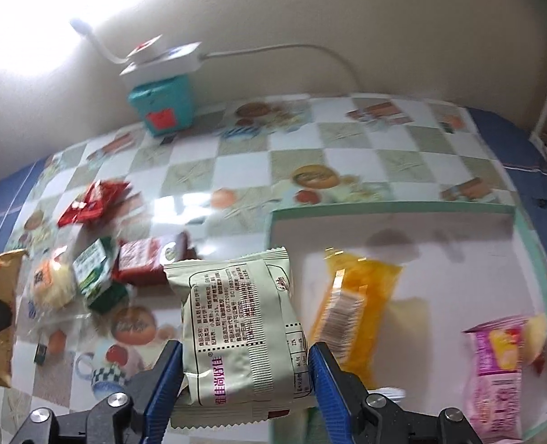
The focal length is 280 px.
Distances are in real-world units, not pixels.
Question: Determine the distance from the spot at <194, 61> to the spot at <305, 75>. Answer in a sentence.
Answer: The distance of the spot at <194, 61> from the spot at <305, 75> is about 175 mm.

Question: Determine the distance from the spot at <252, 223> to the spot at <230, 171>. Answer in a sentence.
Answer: The distance of the spot at <252, 223> from the spot at <230, 171> is about 84 mm.

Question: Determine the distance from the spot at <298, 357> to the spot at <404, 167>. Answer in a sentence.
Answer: The distance of the spot at <298, 357> from the spot at <404, 167> is about 283 mm.

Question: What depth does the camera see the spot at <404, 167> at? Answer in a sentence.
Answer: Looking through the camera, the spot at <404, 167> is about 308 mm away.

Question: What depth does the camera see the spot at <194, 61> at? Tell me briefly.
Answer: The spot at <194, 61> is at a depth of 312 mm.

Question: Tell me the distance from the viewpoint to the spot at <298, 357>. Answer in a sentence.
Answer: The distance between the lens and the spot at <298, 357> is 101 mm.

